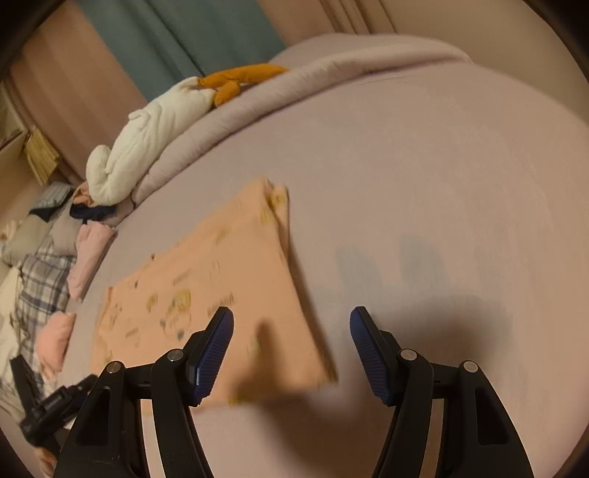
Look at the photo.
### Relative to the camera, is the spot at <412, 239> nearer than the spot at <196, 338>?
No

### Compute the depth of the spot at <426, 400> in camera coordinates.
5.0 cm

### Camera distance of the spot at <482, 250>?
11.5 cm

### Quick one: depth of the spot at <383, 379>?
6.8 cm

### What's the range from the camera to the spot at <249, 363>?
14.3 cm

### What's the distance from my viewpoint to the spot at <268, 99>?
42.1 cm

